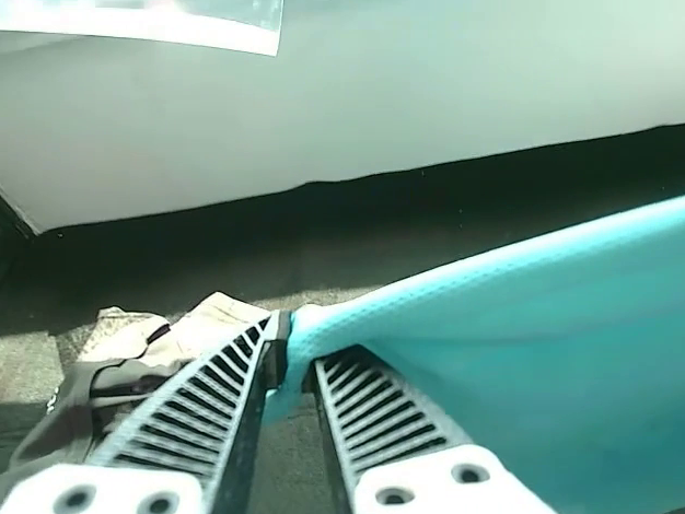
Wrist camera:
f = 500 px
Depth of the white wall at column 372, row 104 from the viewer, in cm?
Approx. 53.1cm

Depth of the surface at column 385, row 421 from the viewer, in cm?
Approx. 9.1cm

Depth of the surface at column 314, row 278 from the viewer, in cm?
Approx. 55.4cm

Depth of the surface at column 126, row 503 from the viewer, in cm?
Approx. 6.8cm

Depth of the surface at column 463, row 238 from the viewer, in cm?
Approx. 55.6cm

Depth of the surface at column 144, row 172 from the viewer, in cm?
Approx. 57.6cm

